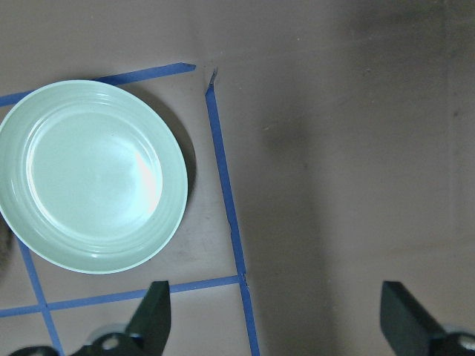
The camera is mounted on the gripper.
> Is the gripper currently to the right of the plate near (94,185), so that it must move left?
yes
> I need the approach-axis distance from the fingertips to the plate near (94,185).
approx. 20.8 centimetres
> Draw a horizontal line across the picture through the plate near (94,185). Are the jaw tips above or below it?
below
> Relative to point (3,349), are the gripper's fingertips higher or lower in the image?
higher
